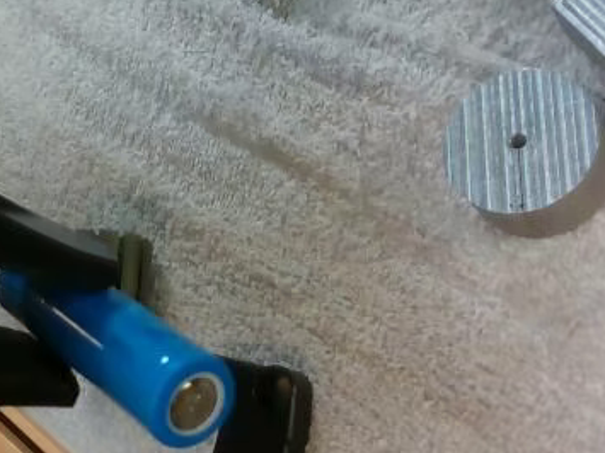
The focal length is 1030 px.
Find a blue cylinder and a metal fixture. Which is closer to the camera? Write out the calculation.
Blue cylinder: pixel (178, 389), depth ≈ 18.2 cm
Metal fixture: pixel (529, 149), depth ≈ 33.0 cm
Compare the depths: 18.2 < 33.0
Answer: blue cylinder
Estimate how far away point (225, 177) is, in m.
0.425
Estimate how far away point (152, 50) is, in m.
0.461
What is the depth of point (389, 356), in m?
0.369
